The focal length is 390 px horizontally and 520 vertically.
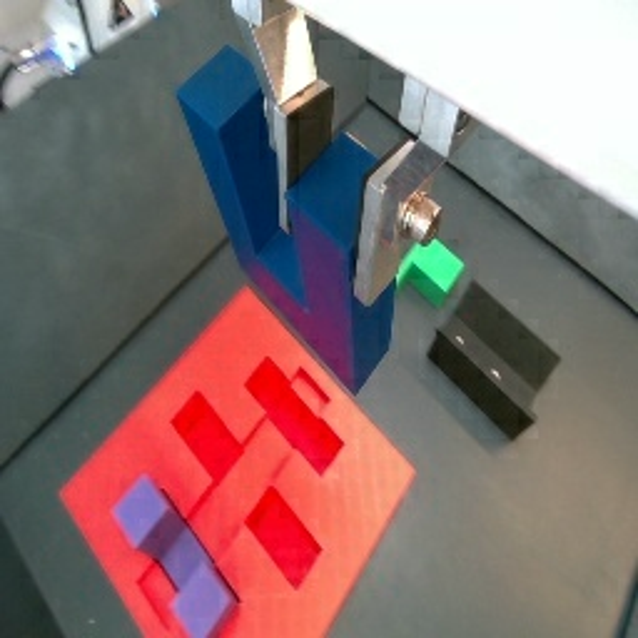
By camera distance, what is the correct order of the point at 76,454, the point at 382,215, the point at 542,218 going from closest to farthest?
the point at 382,215 → the point at 76,454 → the point at 542,218

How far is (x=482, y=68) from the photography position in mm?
69

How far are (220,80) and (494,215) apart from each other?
0.503m

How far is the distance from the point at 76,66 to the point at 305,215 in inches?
15.68

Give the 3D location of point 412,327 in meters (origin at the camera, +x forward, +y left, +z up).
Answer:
(0.490, -0.127, -0.006)

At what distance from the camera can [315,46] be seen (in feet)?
1.856

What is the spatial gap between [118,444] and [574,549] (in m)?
0.460

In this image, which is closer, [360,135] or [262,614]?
[262,614]

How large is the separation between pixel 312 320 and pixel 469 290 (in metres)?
0.342

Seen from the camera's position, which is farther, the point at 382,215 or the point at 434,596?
the point at 434,596

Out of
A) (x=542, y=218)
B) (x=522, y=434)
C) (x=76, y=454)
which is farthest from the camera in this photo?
(x=542, y=218)

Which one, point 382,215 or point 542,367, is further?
point 542,367

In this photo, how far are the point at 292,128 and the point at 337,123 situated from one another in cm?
51.8

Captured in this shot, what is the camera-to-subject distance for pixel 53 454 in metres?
0.409

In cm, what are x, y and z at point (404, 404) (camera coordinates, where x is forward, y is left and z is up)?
(44.9, -10.8, -7.2)

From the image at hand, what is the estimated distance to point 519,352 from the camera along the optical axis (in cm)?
45.9

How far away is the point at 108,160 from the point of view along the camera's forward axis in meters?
0.429

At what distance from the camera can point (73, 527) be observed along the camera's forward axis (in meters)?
0.383

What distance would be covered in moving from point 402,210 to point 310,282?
0.065 meters

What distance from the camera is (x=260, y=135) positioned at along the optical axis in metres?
0.180

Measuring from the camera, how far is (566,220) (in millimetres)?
533

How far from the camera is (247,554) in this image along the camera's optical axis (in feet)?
1.093

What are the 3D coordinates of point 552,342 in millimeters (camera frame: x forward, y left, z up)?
(490, -304, -20)
